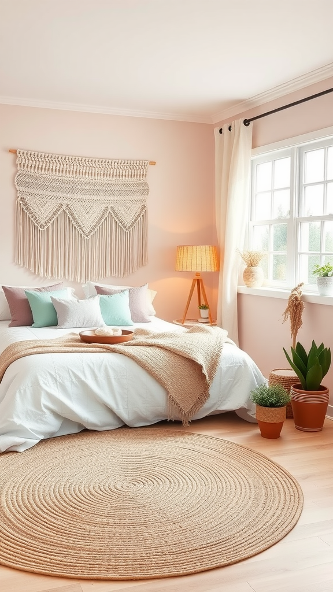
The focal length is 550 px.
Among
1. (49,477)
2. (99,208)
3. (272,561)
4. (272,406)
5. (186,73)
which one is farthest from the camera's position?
(99,208)

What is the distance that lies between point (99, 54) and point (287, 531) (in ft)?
10.6

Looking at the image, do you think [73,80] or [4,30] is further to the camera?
[73,80]

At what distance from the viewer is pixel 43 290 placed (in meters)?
4.70

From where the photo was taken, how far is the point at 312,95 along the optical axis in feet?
13.7

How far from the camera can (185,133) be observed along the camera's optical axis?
5633 millimetres

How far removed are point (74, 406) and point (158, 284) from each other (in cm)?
247

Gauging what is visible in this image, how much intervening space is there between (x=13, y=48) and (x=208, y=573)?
11.3 feet

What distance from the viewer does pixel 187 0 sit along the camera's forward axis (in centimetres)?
301

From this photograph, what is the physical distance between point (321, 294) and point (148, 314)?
5.25 ft

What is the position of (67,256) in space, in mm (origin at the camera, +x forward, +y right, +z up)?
(5234, -947, 378)

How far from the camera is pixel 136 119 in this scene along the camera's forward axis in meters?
5.41

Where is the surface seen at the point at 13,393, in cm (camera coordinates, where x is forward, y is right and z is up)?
(320, -89, -57)

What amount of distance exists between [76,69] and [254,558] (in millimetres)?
3561

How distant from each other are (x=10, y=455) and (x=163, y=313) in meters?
2.82

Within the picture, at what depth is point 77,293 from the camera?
5.31 metres

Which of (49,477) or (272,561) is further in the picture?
(49,477)

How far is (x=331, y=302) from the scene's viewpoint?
3.97m

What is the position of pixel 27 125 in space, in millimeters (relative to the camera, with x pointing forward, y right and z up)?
(5027, -1275, 1562)

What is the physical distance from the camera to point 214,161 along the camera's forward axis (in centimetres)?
571

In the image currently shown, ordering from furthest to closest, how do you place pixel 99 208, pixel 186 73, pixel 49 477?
pixel 99 208
pixel 186 73
pixel 49 477

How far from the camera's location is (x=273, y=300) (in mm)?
4754
